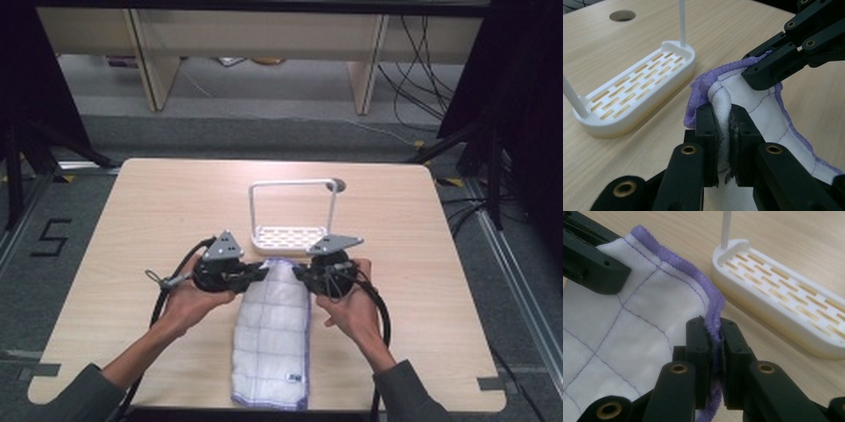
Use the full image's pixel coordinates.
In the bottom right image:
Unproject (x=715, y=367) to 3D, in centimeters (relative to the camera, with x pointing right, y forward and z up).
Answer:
(0.5, 8.9, -2.2)

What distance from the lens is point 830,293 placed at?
21.9cm

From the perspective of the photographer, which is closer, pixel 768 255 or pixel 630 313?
pixel 630 313

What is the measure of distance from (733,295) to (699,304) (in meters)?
0.12

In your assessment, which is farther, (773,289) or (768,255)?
(768,255)

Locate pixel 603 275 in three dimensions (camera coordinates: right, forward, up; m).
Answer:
(-0.042, 0.086, 0.017)

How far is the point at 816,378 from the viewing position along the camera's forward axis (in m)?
0.18

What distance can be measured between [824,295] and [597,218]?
31.8cm

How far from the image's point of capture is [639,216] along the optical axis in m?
0.31

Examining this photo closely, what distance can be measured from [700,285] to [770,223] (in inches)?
9.93

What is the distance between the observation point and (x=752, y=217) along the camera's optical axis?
0.31m

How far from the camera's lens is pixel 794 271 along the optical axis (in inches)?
10.03

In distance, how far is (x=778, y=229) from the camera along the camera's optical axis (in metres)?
0.30

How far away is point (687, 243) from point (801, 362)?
0.20 m

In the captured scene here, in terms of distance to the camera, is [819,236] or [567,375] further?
[819,236]

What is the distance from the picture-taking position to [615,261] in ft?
0.29

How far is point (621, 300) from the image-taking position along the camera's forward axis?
0.370 feet
